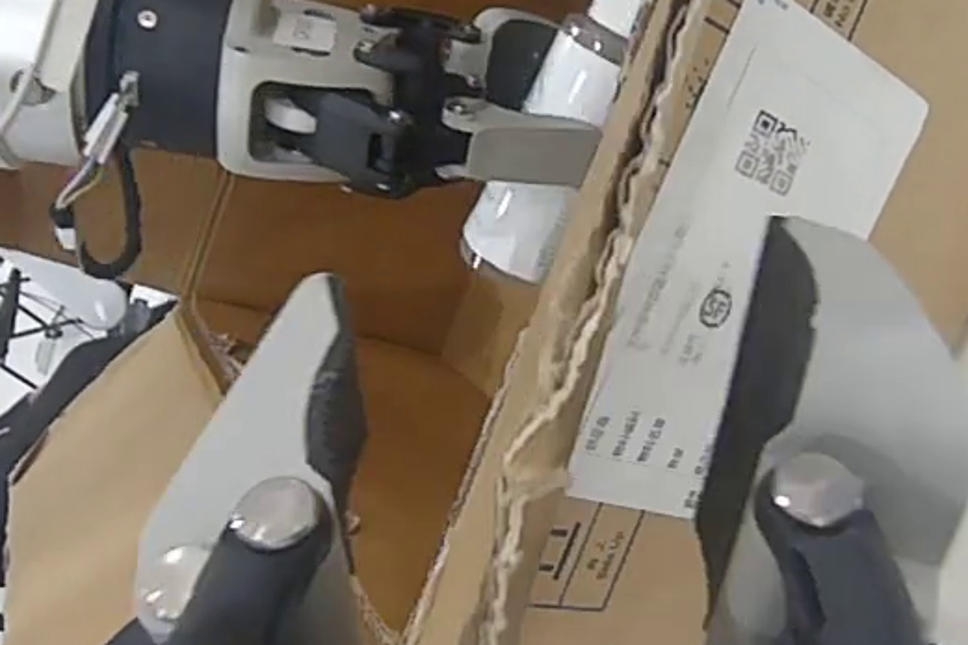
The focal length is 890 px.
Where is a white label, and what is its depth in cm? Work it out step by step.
Position in the image: (811, 129)
Endpoints: (625, 503), (845, 40)
Size in pixels = √((845 − 625)² + (503 − 40)²) = 513 px
Actual size ≈ 12.0 cm
Depth = focal length × actual size / size in pixels = 890 × 12.0 / 513 = 20.8 cm
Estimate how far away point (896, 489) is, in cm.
9.2
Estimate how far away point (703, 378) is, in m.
0.215
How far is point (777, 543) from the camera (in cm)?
8.3
